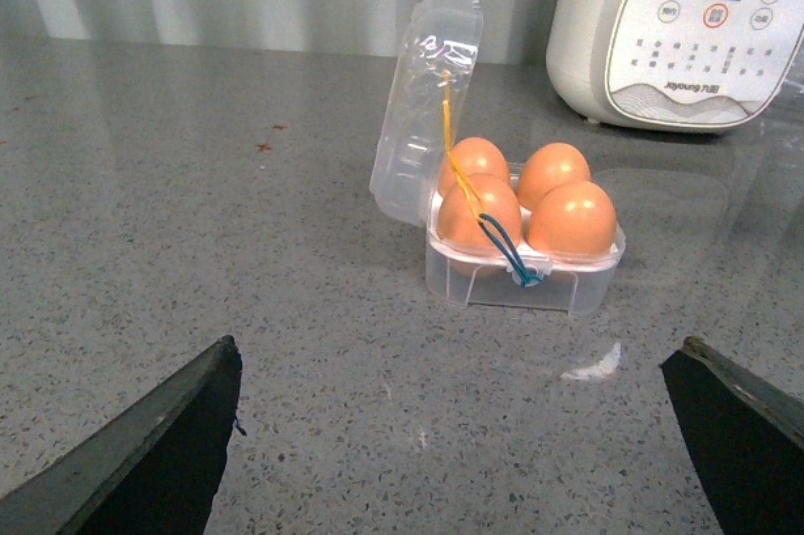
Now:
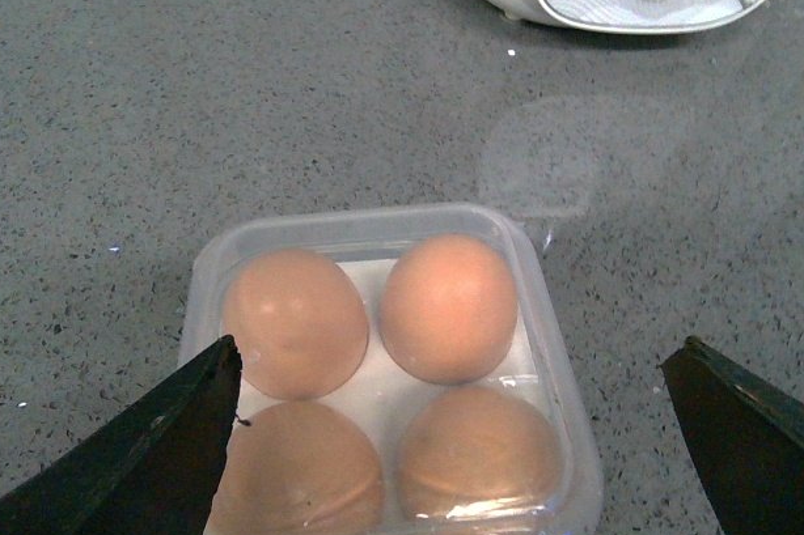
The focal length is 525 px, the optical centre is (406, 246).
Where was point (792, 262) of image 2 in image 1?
[776, 235]
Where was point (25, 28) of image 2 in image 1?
[296, 103]
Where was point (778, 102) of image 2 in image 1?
[779, 173]
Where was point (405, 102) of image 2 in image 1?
[521, 150]
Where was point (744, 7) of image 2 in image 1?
[747, 115]
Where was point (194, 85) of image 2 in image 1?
hidden
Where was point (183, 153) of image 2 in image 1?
hidden
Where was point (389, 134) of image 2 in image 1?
[512, 160]
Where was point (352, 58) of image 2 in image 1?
[489, 130]
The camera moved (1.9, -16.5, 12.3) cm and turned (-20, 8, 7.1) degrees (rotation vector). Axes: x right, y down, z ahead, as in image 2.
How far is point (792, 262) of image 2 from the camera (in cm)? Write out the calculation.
Same point in image 1: (776, 235)
Lens distortion: small
With the camera's turn undone = (776, 235) rotated by (20, -8, -7.1) degrees = (685, 9)
Disparity in y = 9 - 262 = -253 px
Pixels from centre = 9 - 246 = -237 px
Depth = (focal length × move down - pixels from centre × move ahead) / disparity = (525 × (-16.5) - (-237) × 12.3) / (-253) = (-8662.5 - (-2915.1)) / (-253) = -5747.4 / (-253) = 22.7 cm
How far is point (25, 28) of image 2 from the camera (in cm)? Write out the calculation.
Same point in image 1: (296, 103)
Lens distortion: small
With the camera's turn undone = (296, 103) rotated by (20, -8, -7.1) degrees = (154, -113)
Disparity in y = -113 - 28 = -141 px
Pixels from centre = -113 - 246 = -359 px
Depth = (focal length × move down - pixels from centre × move ahead) / disparity = (525 × (-16.5) - (-359) × 12.3) / (-141) = (-8662.5 - (-4415.7)) / (-141) = -4246.8 / (-141) = 30.1 cm
